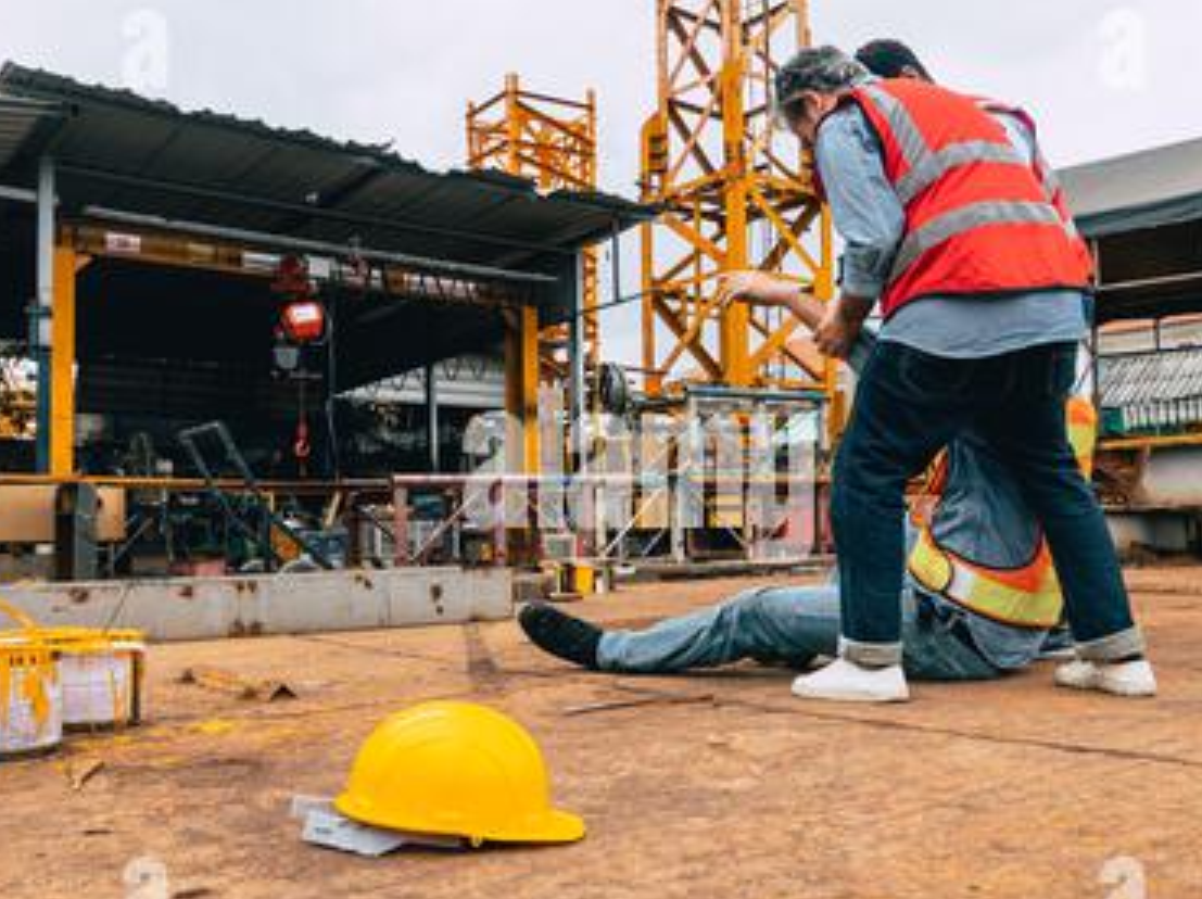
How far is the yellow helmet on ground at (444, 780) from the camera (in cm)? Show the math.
Opposite edges: (333, 799), (584, 837)
Physical span ≈ 38.5 cm
Span in the image = √((584 − 333)² + (837 − 799)²) = 254 px
Focal length ≈ 1050 px
Depth = focal length × physical span / span in the image = 1050 × 38.5 / 254 = 159.2 cm
